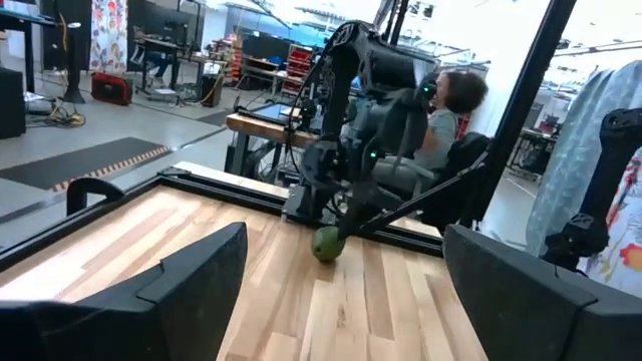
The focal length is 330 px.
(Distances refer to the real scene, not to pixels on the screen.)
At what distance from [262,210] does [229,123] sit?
3.552ft

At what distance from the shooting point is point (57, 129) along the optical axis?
3137 millimetres

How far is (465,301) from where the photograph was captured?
9.4cm

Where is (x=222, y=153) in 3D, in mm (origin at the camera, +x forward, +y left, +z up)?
(3605, 1119, 323)

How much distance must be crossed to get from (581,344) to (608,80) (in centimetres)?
318.7

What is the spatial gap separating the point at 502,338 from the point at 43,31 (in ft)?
16.01

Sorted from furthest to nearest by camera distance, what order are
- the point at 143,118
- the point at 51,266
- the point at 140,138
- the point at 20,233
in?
1. the point at 143,118
2. the point at 140,138
3. the point at 20,233
4. the point at 51,266

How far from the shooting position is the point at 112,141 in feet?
10.44

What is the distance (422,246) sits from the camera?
2.471ft

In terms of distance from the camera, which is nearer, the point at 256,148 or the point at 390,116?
the point at 390,116

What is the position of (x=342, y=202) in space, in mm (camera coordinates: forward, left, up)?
(768, -46, -45)

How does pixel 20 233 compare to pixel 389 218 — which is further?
pixel 20 233

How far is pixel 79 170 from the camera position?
8.159 ft

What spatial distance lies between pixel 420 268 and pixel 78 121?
13.013 feet

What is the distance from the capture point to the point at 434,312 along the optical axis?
558 millimetres

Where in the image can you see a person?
[456, 95]

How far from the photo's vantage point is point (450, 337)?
50.7cm

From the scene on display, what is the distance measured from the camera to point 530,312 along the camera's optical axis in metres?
0.07
